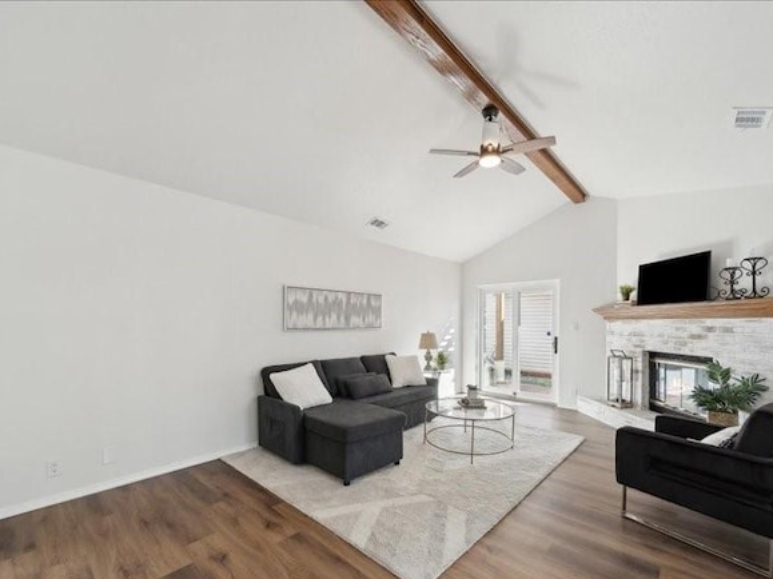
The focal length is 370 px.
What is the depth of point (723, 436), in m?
2.420
